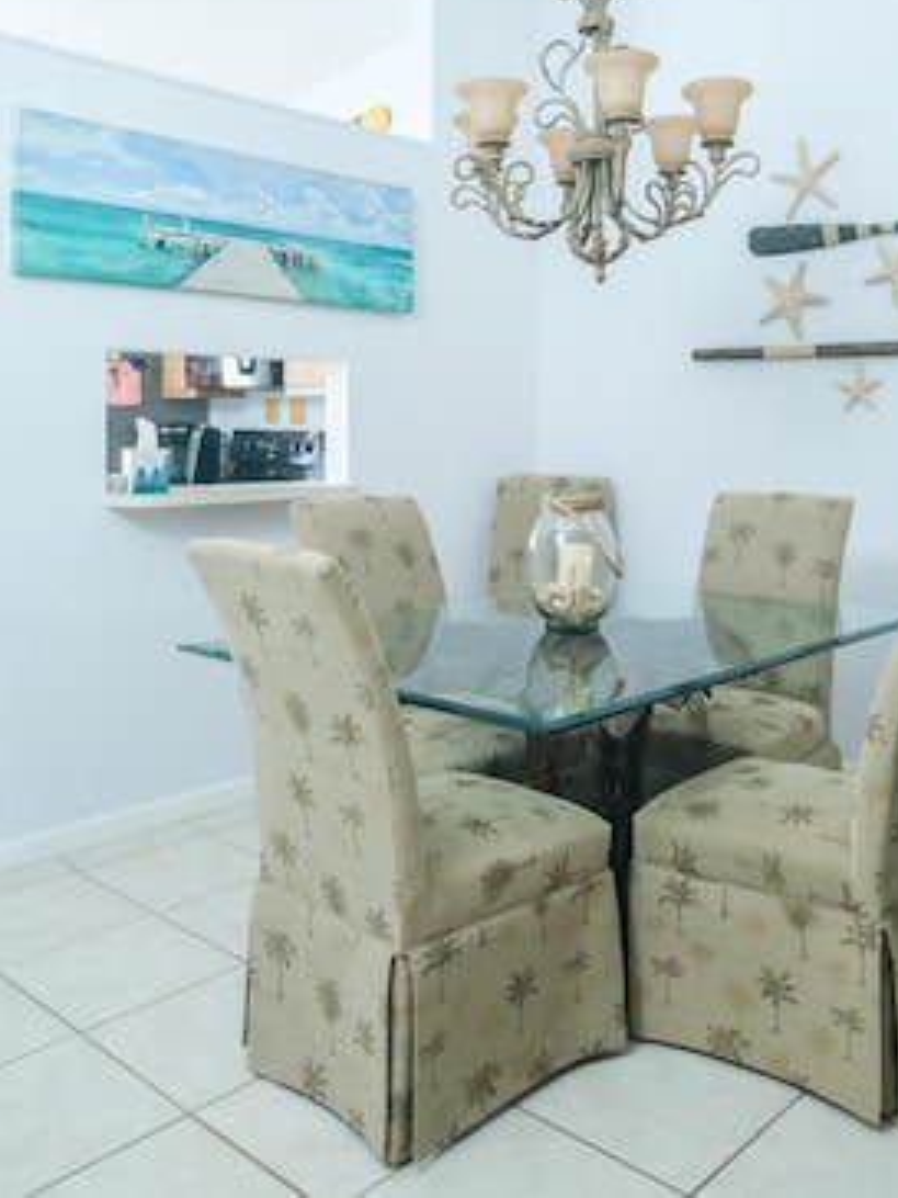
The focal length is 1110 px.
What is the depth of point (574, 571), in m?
2.490
